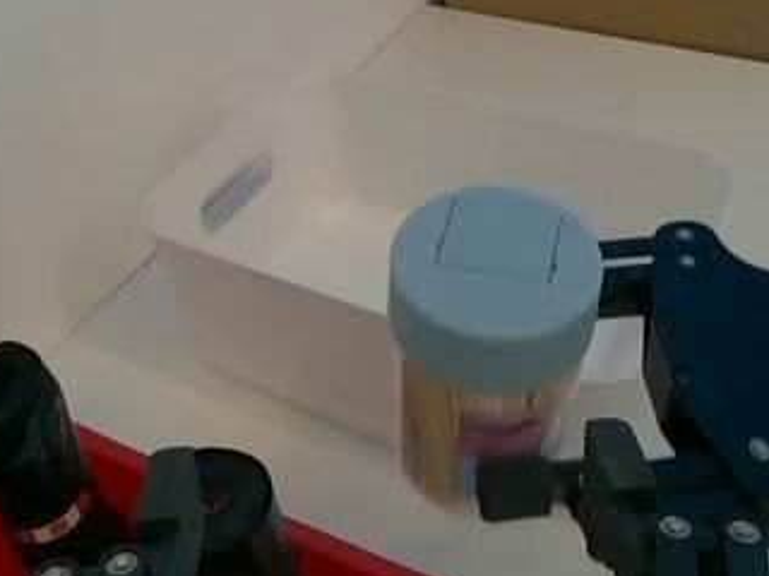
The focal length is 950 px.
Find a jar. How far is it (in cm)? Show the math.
Pixel: (496, 265)
Edges: (496, 188), (496, 457)
Size in the image = 457 − 188 = 269 px
Real size ≈ 6.8 cm
Depth = focal length × real size / size in the image = 950 × 6.8 / 269 = 24.0 cm
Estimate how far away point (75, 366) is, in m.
0.608
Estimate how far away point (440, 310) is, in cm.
22.1
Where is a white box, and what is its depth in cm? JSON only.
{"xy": [277, 226], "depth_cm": 66.2}
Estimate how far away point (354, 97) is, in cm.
64.2
